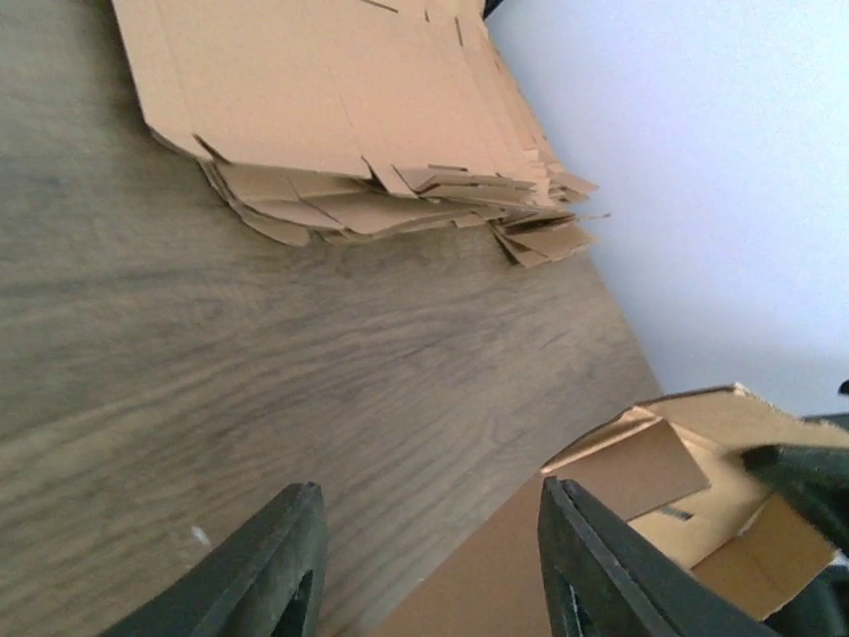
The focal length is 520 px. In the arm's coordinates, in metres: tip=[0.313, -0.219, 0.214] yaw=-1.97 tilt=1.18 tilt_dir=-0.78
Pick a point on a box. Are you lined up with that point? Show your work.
Box: pixel (665, 465)
Going straight down, the gripper lands at: (124, 607)
Offset right in the picture ≈ 0.071 m
Offset up in the picture ≈ 0.020 m
Picture right, in the arm's axes = (cos(yaw), sin(yaw)) = (cos(-1.97), sin(-1.97)) = (-0.389, -0.921)
Picture up, in the arm's axes = (-sin(yaw), cos(yaw)) = (0.921, -0.389)
Move = offset right × picture right + offset up × picture up = 0.071 × (-0.389, -0.921) + 0.020 × (0.921, -0.389) = (-0.009, -0.073) m
Goal = tip + move = (0.313, -0.219) + (-0.009, -0.073) = (0.304, -0.292) m
Length of the move = √((-0.009)² + (-0.073)²) = 0.074 m
Lined up (within 0.02 m)? 0.074 ≥ 0.02, so no
